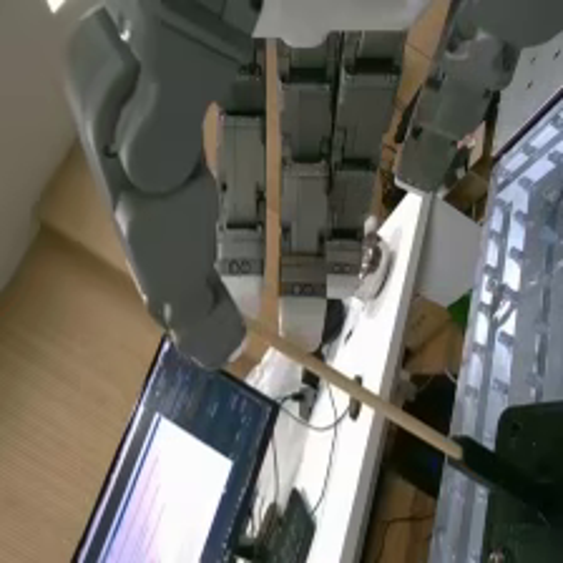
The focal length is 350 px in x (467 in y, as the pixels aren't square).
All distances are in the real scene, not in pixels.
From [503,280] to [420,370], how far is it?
1782 millimetres

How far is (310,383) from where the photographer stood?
2.929 feet

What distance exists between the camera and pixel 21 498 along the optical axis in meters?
2.145

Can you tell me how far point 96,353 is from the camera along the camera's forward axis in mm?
2444

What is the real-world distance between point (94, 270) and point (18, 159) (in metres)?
0.714

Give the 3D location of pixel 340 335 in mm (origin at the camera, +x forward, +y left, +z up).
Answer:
(867, -139, -105)

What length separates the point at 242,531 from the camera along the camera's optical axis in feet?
3.238

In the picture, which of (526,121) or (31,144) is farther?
(31,144)

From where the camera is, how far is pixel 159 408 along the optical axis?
0.837m

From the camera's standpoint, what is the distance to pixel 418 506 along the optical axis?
141.6 cm

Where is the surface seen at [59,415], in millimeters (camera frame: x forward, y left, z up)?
(2299, 1522, -689)

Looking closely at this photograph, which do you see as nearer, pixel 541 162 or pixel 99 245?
pixel 541 162

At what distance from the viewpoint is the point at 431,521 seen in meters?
1.319

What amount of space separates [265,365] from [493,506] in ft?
2.532

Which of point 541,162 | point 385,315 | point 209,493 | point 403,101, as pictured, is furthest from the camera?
point 403,101

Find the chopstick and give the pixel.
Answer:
[365, 395]

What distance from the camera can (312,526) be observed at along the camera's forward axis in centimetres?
58.6

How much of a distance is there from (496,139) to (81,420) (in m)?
2.673
